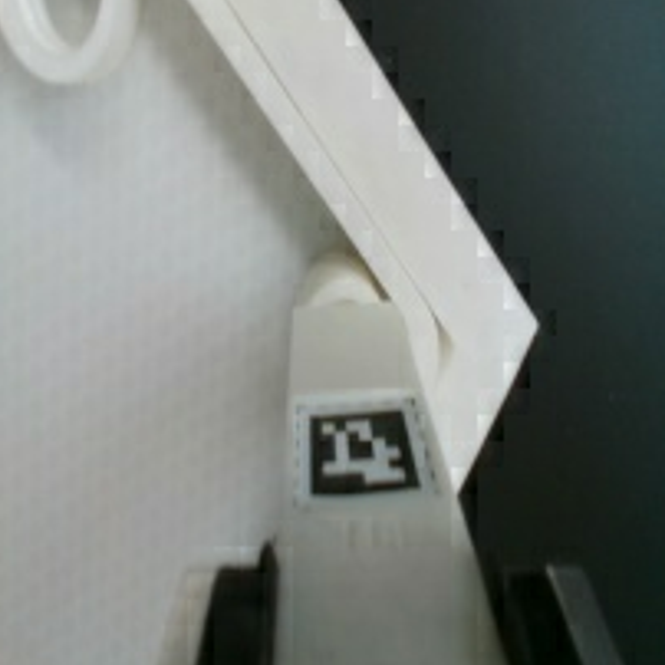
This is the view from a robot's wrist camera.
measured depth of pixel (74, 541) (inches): 7.5
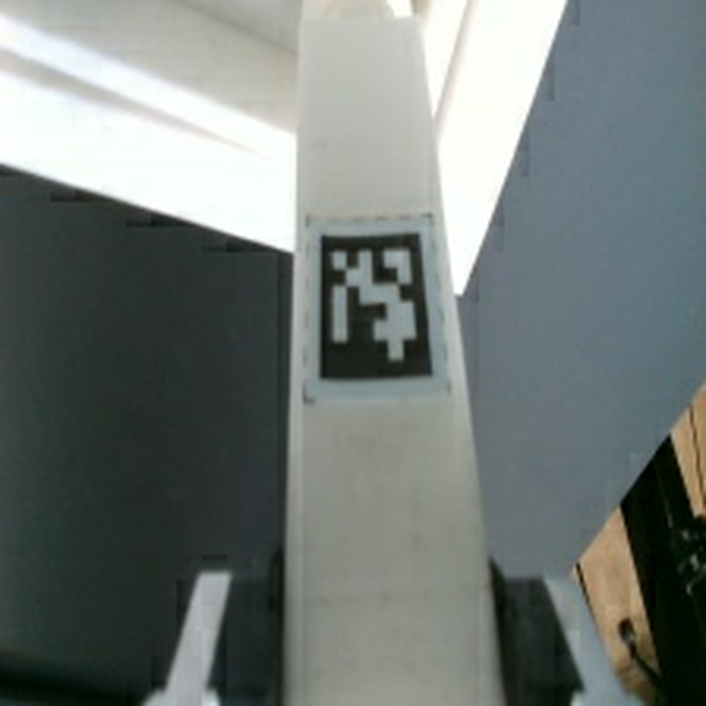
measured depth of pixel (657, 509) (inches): 21.7
